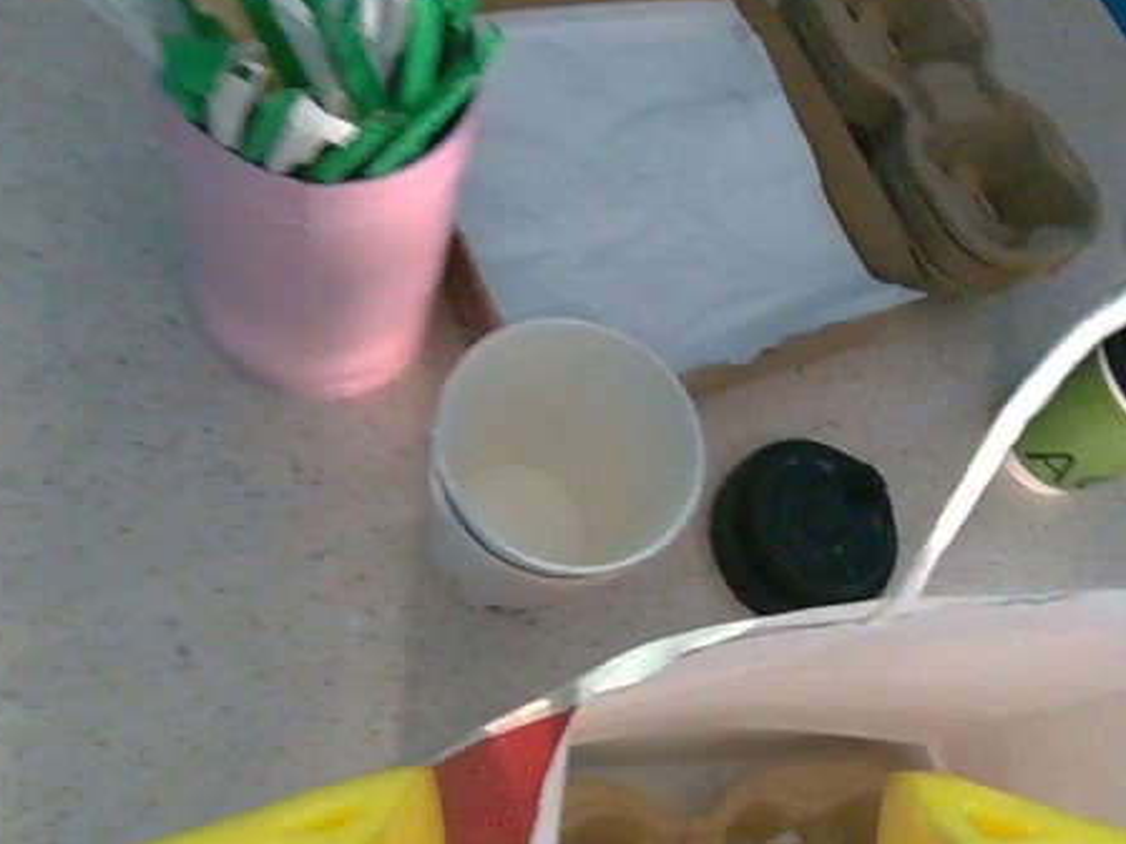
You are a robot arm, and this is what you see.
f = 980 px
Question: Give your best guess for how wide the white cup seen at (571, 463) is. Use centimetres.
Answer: 8.9 centimetres, roughly.

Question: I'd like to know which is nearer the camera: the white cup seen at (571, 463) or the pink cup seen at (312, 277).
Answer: Going with the pink cup.

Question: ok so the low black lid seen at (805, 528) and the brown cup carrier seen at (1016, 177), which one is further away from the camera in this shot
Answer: The brown cup carrier is more distant.

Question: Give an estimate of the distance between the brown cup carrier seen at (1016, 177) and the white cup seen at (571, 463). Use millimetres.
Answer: Looks like 314 millimetres.

